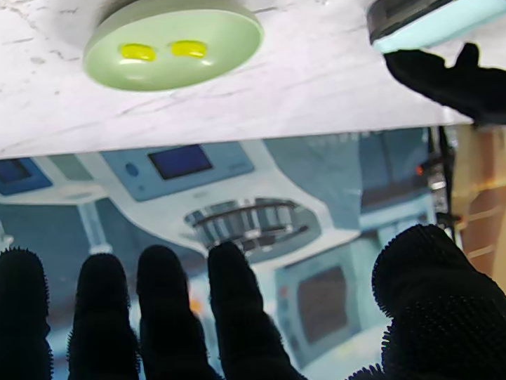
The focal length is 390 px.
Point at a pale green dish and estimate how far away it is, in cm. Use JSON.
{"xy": [183, 35], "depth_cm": 22.2}
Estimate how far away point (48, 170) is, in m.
0.651
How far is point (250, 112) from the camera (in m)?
0.416
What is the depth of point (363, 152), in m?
1.070
